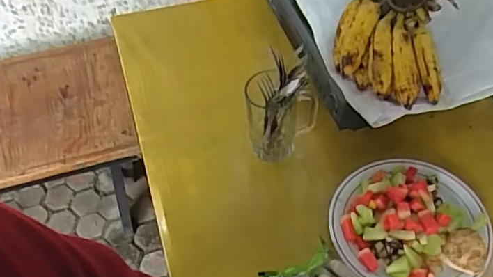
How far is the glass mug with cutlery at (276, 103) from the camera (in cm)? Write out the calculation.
Edge pixels: (271, 47), (285, 158)
Real size ≈ 16.4 cm
Size in the image = √((285 − 271)² + (158 − 47)²) = 112 px
Focal length ≈ 490 px
Distance from the camera = focal length × real size ÷ size in the image = 490 × 16.4 ÷ 112 = 71.7 cm
